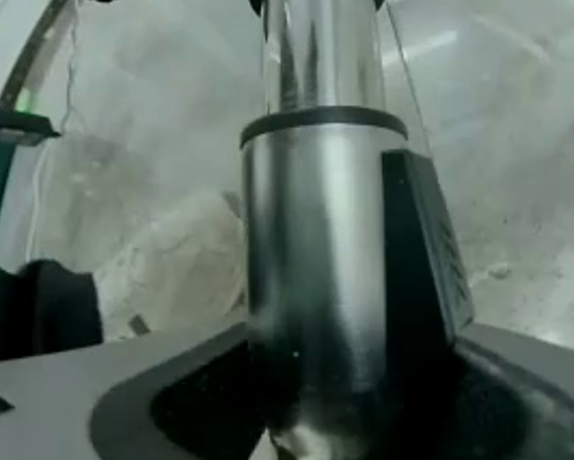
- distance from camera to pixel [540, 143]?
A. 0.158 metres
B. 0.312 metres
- A
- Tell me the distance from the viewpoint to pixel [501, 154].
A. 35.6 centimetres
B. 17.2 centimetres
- B
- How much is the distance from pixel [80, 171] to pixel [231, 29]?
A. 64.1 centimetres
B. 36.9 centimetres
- B
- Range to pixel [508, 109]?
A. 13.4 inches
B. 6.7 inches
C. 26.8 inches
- B
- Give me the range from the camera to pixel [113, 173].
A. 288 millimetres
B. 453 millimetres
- B
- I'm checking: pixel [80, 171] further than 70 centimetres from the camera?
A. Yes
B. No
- B
